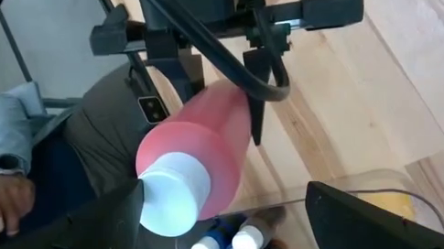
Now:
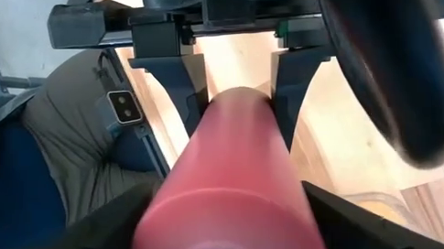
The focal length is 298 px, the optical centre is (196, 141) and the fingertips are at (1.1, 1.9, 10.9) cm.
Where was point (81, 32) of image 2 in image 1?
[112, 43]
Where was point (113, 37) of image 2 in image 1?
[133, 45]
